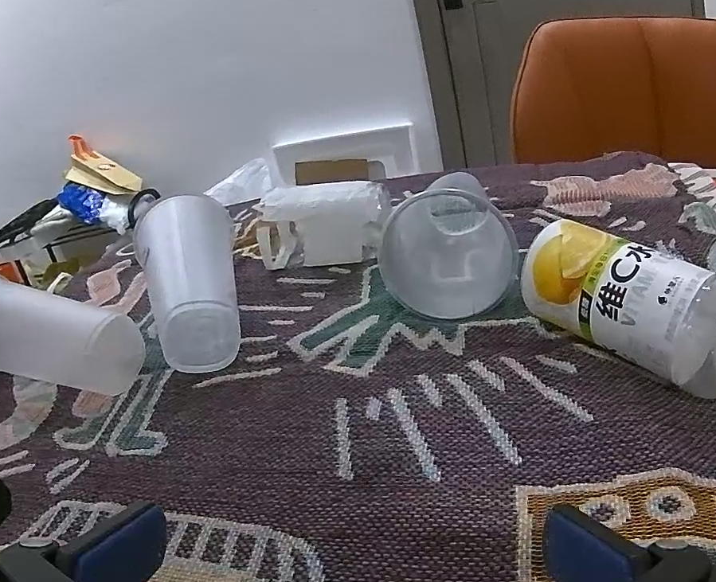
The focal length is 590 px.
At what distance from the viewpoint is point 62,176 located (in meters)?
2.03

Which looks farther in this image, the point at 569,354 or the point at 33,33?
the point at 33,33

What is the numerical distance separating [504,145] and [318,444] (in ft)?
5.25

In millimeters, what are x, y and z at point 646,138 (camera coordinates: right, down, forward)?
(419, -234, 782)

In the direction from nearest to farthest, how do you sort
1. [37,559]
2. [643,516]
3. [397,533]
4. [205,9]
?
1. [37,559]
2. [643,516]
3. [397,533]
4. [205,9]

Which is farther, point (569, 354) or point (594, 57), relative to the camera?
point (594, 57)

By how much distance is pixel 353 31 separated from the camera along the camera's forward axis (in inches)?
65.27

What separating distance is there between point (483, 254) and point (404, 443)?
0.13 meters

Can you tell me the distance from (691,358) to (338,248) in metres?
0.28

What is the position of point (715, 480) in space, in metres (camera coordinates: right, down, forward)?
(0.154, 0.076, 0.211)

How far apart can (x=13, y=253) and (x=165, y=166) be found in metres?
0.70

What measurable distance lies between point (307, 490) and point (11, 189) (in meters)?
2.34

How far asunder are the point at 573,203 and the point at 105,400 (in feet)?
1.33

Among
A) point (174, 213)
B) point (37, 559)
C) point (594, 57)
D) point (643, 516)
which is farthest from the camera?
point (594, 57)

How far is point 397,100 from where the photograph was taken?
173.7 cm

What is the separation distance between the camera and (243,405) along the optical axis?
336 millimetres

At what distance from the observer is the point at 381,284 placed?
0.43 meters

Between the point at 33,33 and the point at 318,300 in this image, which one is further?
the point at 33,33

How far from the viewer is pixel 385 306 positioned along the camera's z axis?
15.82 inches

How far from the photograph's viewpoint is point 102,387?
36.8 centimetres

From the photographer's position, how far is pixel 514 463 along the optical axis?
253 millimetres

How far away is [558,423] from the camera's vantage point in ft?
0.88

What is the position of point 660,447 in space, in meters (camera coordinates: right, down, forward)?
(0.136, 0.066, 0.235)
